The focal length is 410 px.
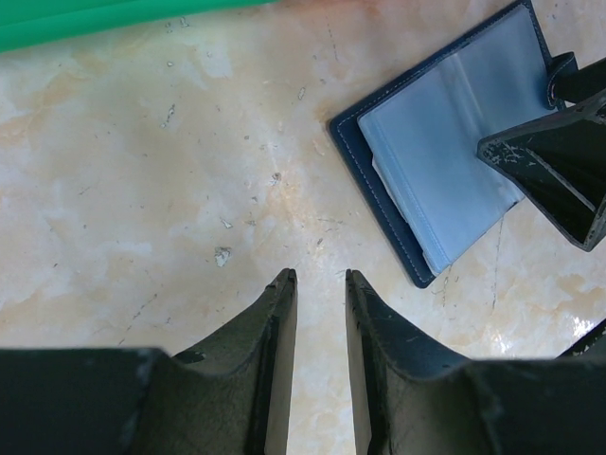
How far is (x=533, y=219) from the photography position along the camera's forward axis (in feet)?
0.845

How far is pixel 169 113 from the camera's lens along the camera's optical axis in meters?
0.175

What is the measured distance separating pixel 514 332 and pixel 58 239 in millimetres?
259

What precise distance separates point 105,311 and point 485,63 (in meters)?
0.231

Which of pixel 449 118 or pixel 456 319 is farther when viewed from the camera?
pixel 456 319

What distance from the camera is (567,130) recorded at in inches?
6.70

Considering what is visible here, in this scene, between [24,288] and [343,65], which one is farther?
[343,65]

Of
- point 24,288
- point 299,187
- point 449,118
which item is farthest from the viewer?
point 449,118

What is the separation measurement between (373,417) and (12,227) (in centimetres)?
15.1

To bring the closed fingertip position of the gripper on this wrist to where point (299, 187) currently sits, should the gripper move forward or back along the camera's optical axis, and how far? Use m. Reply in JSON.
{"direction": "forward", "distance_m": 0.049}

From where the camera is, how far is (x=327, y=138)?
0.201 meters

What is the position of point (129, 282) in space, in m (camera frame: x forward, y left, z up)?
(0.173, 0.072, -0.023)

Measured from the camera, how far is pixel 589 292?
0.928 feet

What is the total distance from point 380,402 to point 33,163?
0.510 ft

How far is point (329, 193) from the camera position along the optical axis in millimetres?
203

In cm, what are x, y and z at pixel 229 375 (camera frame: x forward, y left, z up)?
(5.5, 1.0, -2.0)

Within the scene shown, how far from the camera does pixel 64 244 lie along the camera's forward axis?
0.164 m

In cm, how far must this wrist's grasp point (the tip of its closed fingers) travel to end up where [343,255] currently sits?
6.1

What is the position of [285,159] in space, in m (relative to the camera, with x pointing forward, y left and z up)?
(0.194, 0.008, 0.032)

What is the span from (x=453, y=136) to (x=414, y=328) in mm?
158

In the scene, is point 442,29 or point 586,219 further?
point 442,29

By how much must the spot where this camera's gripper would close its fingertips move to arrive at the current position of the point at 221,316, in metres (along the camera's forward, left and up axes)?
(0.039, 0.043, -0.021)

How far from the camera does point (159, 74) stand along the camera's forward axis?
6.79 inches

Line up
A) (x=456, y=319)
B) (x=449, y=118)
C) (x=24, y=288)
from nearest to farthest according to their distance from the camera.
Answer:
(x=24, y=288)
(x=449, y=118)
(x=456, y=319)

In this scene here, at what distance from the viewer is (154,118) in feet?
0.567

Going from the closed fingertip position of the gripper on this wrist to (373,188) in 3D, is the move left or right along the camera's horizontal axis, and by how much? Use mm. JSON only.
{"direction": "right", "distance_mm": 30}

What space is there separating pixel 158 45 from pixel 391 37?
0.116 m
